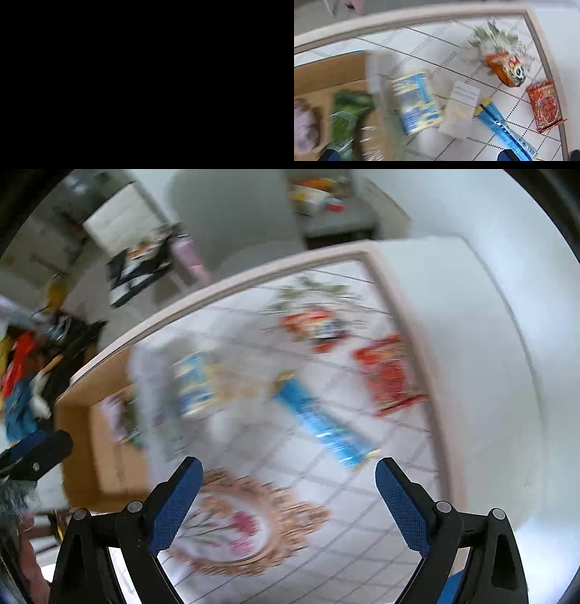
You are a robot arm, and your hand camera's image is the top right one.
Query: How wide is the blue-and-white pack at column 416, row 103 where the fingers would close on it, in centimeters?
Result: Measured across, the blue-and-white pack at column 416, row 103 comes to 6.0 centimeters.
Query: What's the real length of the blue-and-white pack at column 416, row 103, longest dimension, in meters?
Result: Lengthwise, the blue-and-white pack at column 416, row 103 comes in at around 0.093 meters.
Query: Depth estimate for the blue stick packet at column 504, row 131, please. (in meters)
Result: The range from the camera to the blue stick packet at column 504, row 131 is 0.344 meters.
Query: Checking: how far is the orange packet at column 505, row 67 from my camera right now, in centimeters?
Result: In this image, the depth of the orange packet at column 505, row 67 is roughly 34.3 centimeters.
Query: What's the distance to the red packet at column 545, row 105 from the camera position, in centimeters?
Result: The red packet at column 545, row 105 has a depth from the camera of 35.6 centimeters.
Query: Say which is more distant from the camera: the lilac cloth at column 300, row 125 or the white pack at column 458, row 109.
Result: Between the lilac cloth at column 300, row 125 and the white pack at column 458, row 109, the more distant from the lens is the white pack.
